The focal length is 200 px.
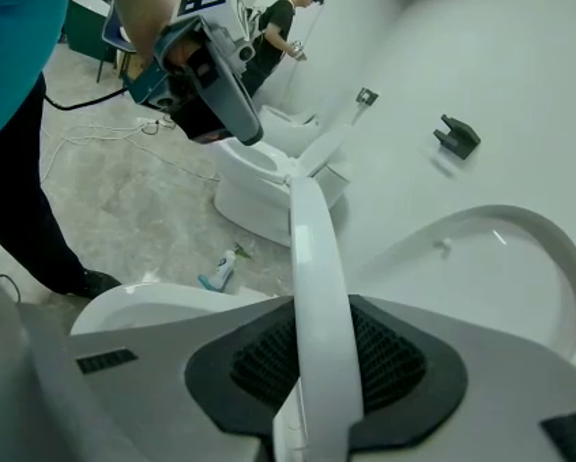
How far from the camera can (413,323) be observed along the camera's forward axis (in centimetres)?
7.5

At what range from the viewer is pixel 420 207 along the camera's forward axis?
697 millimetres

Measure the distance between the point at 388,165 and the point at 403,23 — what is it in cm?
197.8

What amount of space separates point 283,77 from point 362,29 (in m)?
1.17

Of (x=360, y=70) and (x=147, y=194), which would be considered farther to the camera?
(x=360, y=70)

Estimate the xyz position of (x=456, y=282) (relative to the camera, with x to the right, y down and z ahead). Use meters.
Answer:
(0.299, 0.108, 0.296)

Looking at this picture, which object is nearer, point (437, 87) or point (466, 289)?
point (466, 289)

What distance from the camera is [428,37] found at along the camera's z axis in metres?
0.87

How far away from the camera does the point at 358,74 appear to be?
6.377 ft

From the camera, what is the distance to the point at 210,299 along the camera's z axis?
476 mm

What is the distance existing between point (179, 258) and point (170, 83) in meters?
0.92

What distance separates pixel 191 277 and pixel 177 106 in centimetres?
86.7

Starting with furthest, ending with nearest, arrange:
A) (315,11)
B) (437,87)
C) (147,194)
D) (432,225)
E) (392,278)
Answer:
(315,11)
(147,194)
(437,87)
(392,278)
(432,225)

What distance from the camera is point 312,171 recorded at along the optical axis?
98.8 cm

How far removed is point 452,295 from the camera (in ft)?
0.97

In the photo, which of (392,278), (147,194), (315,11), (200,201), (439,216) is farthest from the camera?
(315,11)

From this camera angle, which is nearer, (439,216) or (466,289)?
(466,289)

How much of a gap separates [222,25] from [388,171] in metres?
1.01

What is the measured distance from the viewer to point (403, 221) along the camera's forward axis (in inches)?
30.00

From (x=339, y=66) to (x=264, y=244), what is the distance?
90.98 inches

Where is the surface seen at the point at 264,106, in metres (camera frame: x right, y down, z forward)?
(-0.277, -1.235, 1.855)

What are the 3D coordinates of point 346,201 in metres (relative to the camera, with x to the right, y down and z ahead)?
(0.371, -0.187, 1.254)

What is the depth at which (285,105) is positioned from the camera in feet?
7.82
